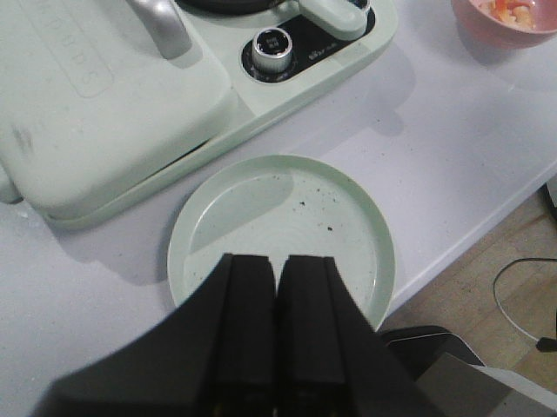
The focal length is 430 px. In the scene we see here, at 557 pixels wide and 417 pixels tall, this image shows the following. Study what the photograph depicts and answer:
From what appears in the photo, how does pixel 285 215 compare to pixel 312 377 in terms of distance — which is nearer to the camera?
pixel 312 377

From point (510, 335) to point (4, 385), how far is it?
46.09 inches

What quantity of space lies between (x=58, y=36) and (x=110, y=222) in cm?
15.2

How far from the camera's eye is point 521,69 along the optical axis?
1.496ft

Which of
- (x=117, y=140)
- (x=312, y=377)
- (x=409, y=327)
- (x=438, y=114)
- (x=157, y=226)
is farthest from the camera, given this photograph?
(x=409, y=327)

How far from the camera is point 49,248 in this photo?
1.170 ft

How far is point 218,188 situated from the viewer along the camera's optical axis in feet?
1.217

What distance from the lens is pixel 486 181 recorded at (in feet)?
1.329

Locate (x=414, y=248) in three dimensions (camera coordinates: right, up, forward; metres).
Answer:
(0.119, -0.053, 0.377)

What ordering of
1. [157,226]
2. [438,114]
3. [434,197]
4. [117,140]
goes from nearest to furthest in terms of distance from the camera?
[117,140] → [157,226] → [434,197] → [438,114]

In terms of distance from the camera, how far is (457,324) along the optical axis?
113.0 centimetres

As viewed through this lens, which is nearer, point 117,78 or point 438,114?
point 117,78

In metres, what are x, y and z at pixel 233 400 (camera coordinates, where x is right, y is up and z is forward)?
(-0.008, -0.035, 0.072)

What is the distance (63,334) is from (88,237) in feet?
0.253

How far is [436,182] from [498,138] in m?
0.084

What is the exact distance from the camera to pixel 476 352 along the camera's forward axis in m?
1.108

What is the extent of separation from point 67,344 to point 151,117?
18.9 cm

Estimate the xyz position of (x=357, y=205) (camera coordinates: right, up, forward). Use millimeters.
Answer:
(69, -14, 379)

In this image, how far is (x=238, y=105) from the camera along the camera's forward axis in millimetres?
349

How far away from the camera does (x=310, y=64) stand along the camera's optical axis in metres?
0.368

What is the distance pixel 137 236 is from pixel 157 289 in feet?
0.160

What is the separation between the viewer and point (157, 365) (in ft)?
0.224

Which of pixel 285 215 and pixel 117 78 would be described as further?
pixel 285 215
